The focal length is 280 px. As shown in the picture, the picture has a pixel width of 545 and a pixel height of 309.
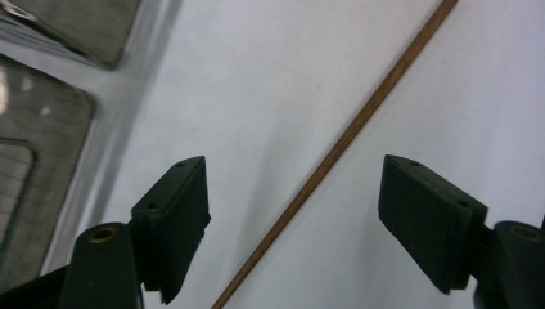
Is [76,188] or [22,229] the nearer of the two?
[22,229]

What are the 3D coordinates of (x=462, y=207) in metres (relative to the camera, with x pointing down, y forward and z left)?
(0.013, 0.066, -0.045)

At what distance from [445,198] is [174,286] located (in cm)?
7.3

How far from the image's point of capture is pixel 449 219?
0.226ft

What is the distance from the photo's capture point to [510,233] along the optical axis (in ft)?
0.206

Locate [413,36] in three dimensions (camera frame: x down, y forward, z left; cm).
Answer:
(-7.0, 16.4, -8.3)

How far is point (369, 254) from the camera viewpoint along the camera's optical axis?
0.157 m

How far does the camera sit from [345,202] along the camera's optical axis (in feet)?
0.522

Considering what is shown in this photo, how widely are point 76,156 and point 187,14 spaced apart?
0.345 ft

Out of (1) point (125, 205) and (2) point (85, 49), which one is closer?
(2) point (85, 49)

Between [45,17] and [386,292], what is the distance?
0.689 ft

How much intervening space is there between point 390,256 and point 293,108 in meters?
0.100

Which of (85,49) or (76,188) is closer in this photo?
(85,49)

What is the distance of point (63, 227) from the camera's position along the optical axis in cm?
16.1

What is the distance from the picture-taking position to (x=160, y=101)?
0.543 ft

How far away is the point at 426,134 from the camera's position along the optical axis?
6.31 inches

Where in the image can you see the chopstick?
[334,155]

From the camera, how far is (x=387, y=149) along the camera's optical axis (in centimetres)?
16.0
